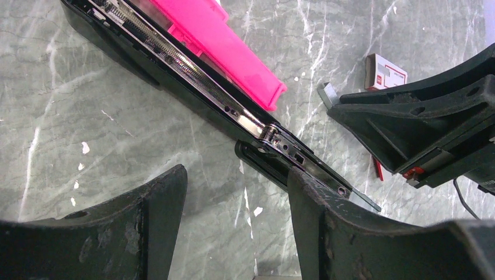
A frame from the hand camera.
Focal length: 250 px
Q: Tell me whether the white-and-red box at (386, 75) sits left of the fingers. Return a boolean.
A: False
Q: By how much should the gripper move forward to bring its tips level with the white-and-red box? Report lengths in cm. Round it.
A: 16 cm
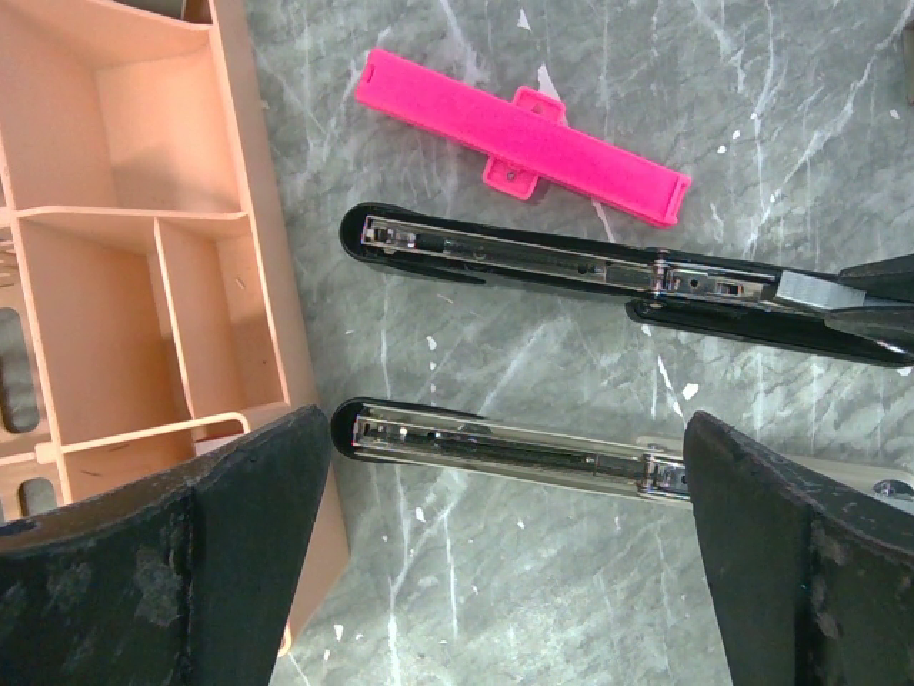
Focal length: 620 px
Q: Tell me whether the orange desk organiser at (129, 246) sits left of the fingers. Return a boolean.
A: True
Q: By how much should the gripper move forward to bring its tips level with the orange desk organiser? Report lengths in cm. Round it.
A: 11 cm
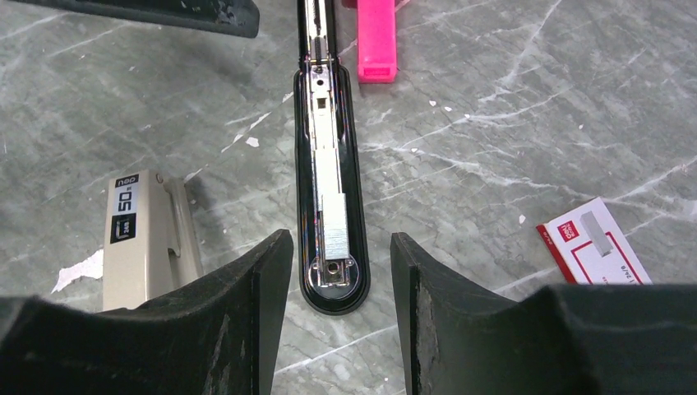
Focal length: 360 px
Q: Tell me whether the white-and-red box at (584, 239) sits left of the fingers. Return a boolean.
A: False
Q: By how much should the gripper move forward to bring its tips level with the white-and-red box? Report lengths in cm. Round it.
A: 3 cm
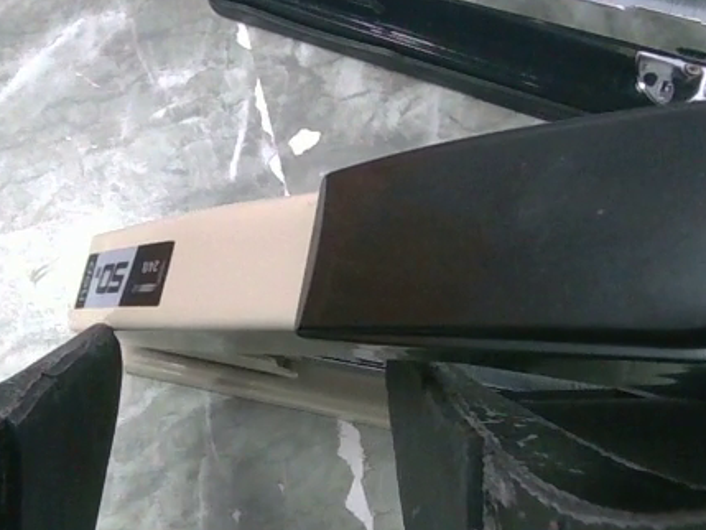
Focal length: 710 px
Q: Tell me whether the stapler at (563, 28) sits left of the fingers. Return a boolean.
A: False
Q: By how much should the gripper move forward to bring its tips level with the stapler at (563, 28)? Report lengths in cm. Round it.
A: 8 cm
